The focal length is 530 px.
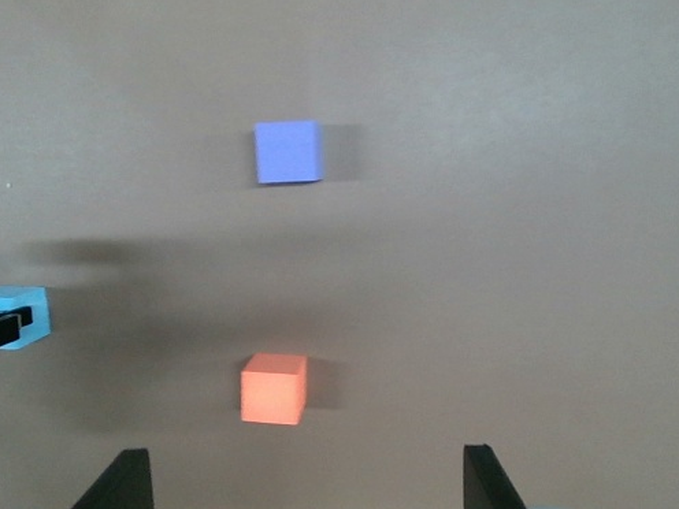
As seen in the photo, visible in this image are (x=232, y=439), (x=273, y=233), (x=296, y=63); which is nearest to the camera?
(x=296, y=63)

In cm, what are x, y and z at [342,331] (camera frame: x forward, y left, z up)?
(62.6, -0.4, -9.2)

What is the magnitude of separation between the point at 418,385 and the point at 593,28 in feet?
1.42

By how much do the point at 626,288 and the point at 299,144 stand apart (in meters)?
0.39

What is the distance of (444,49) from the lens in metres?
0.56

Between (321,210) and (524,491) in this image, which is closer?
(321,210)

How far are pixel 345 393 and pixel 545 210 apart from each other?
0.31m

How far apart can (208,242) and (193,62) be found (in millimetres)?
202

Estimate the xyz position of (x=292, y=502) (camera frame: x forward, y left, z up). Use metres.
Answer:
(0.676, 0.061, -0.321)

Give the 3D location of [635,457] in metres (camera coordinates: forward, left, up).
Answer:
(0.619, -0.353, -0.242)

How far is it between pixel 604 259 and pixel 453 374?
213 millimetres

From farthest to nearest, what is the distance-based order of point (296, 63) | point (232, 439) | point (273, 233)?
point (232, 439) → point (273, 233) → point (296, 63)

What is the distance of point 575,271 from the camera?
0.59 m

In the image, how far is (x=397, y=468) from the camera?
0.65m

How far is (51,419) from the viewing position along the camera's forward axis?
0.69 m

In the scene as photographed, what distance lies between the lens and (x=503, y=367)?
615 mm

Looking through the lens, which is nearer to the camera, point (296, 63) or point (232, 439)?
point (296, 63)

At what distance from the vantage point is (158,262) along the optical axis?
63.3cm

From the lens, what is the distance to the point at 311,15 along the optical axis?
564mm

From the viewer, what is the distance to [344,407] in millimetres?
644

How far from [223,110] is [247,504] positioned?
495mm

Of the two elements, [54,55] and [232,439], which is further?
[232,439]

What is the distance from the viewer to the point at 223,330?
25.22 inches
